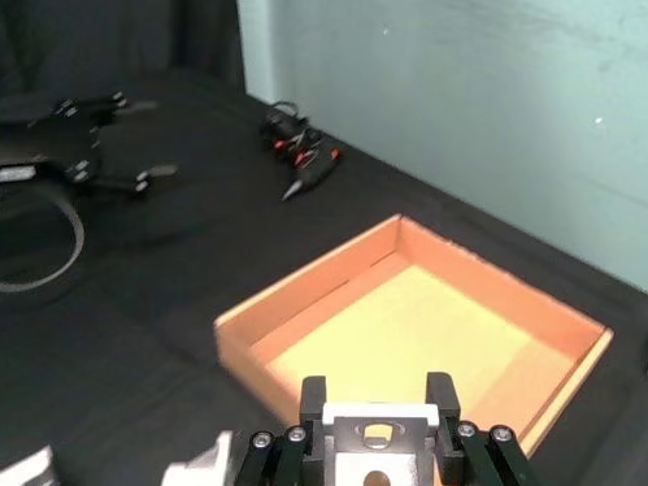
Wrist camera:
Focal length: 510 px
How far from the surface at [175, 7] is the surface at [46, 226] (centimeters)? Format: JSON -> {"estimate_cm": 58}
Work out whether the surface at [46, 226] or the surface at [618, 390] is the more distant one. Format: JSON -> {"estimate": "surface at [46, 226]"}
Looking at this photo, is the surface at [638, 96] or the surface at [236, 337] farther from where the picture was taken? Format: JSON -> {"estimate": "surface at [638, 96]"}
